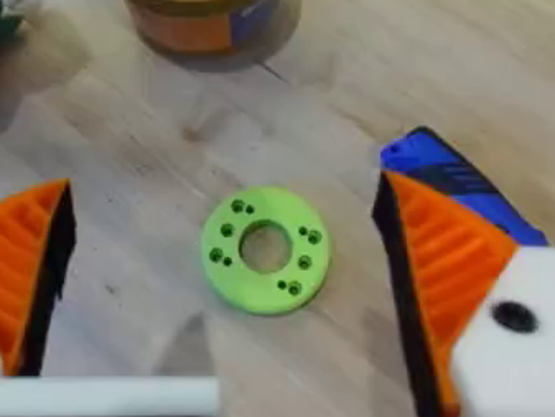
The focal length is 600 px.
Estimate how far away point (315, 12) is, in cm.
51.5
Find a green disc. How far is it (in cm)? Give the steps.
Location: (272, 292)
Opposite edges: (201, 250), (328, 250)
Span in the image = 328 − 201 = 127 px
Actual span ≈ 8.8 cm
Depth = focal length × actual span ÷ span in the image = 600 × 8.8 ÷ 127 = 41.6 cm
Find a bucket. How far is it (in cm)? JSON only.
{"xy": [188, 25], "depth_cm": 43.2}
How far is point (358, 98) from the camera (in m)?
0.483
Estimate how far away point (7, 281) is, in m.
0.134
